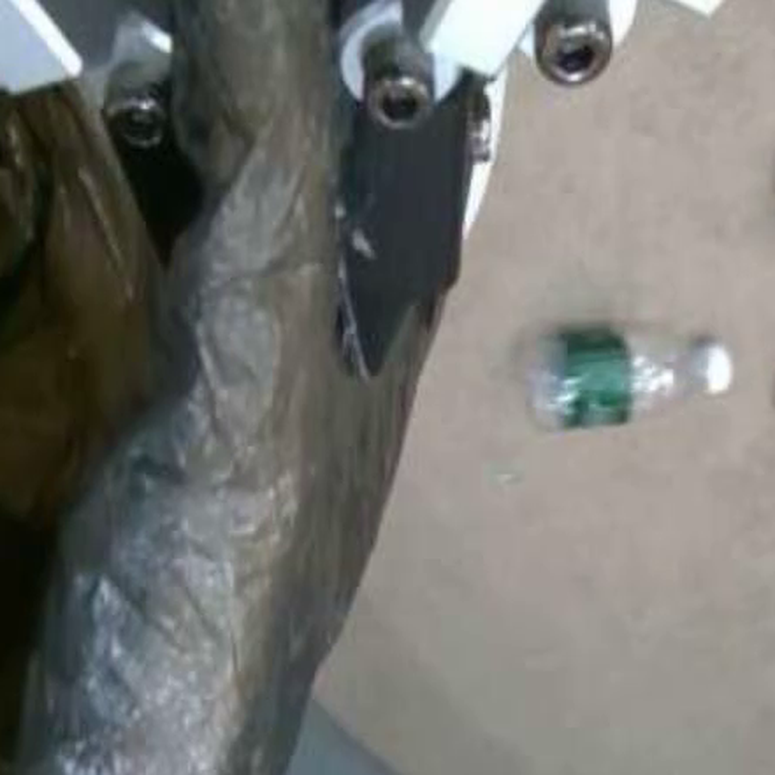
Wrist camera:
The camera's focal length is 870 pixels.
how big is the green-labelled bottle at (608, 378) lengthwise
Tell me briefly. 177 mm.
